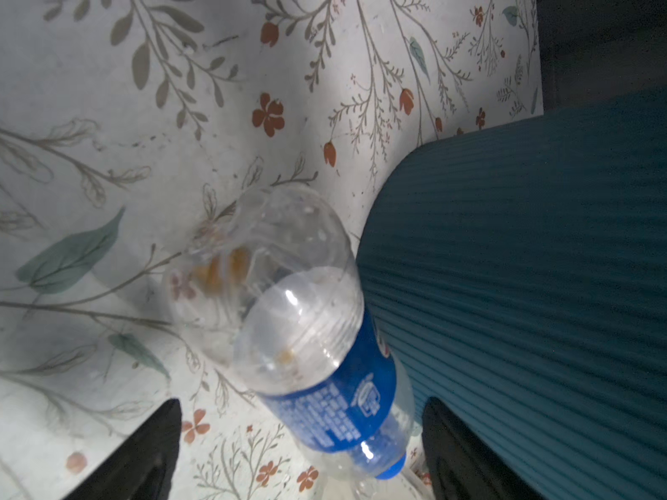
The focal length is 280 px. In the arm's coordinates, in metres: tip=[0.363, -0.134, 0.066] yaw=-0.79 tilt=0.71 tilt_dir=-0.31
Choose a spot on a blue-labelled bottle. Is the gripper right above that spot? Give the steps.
Blue-labelled bottle: pixel (324, 385)
Spot straight below the gripper: (296, 416)
Error right in the image ≈ 0.005 m
Error up in the image ≈ 0.012 m
Image right, in the arm's axes = (cos(yaw), sin(yaw)) = (cos(-0.79), sin(-0.79)) = (0.704, -0.710)
Image up, in the arm's axes = (-sin(yaw), cos(yaw)) = (0.710, 0.704)
Move = error right × image right + error up × image up = 0.005 × (0.704, -0.710) + 0.012 × (0.710, 0.704) = (0.012, 0.005) m
Target = tip + move = (0.363, -0.134) + (0.012, 0.005) = (0.375, -0.129) m
Length of the move = √(0.012² + 0.005²) = 0.013 m
Lined up (within 0.02 m)? 0.013 < 0.02, so yes
